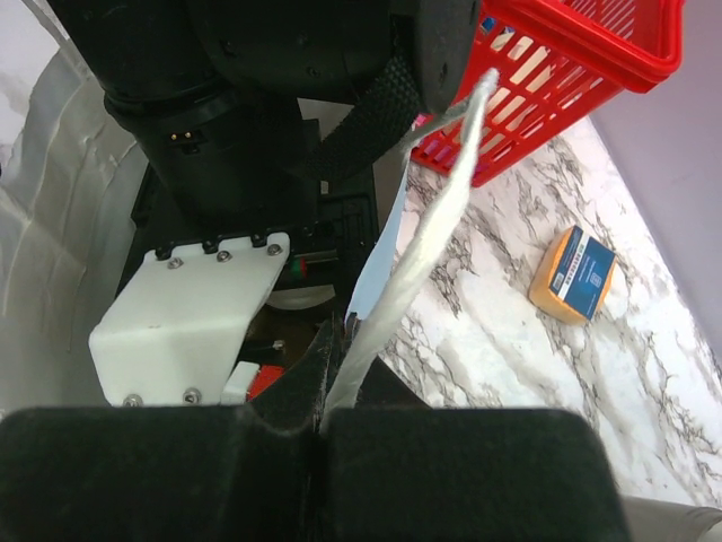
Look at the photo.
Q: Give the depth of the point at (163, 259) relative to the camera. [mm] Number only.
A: 169
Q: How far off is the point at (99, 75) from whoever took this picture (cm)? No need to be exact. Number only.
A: 13
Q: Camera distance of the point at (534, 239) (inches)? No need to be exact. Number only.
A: 21
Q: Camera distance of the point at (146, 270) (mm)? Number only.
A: 165
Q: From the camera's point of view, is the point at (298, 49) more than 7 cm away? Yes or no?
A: yes
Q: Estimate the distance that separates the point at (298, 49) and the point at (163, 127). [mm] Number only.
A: 63
